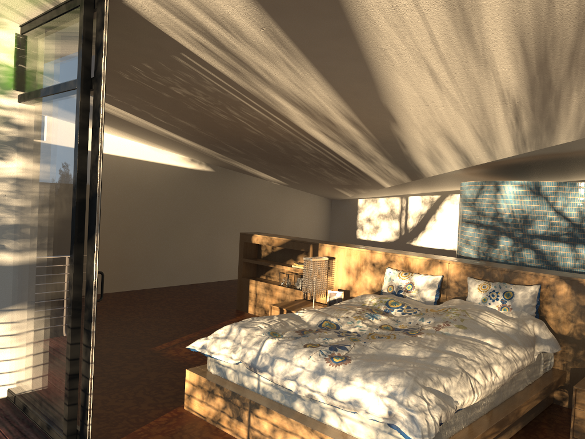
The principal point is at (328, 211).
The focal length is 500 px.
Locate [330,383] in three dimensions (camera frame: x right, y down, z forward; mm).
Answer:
(13, 893, 2623)

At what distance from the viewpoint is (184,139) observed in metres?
6.38

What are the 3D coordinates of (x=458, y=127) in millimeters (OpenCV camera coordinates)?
(1053, -678, 4070)

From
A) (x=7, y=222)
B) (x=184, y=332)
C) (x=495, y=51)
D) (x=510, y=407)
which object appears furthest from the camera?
(x=184, y=332)

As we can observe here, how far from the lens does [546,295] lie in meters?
3.88

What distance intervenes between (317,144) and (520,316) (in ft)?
9.07

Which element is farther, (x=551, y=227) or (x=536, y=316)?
(x=551, y=227)

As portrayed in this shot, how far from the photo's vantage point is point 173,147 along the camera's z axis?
7.04 metres

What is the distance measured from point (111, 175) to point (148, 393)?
4068mm

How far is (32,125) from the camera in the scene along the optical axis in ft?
10.4

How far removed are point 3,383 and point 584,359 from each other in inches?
160

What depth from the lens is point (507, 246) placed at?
4.93 m

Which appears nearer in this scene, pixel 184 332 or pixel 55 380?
pixel 55 380

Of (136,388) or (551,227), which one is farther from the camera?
(551,227)

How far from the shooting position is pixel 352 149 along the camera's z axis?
17.9 feet

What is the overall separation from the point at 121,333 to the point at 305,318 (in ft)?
7.87

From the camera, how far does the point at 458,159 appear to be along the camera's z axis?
5156 millimetres

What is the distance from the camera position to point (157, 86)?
4.24m

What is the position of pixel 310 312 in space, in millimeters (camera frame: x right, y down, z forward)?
(-129, 743, 3736)

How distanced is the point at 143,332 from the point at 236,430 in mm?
2467

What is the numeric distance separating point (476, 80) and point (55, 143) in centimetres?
251

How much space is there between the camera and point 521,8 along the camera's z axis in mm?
2201

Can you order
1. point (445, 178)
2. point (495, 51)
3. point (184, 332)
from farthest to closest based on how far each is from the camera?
point (445, 178) → point (184, 332) → point (495, 51)
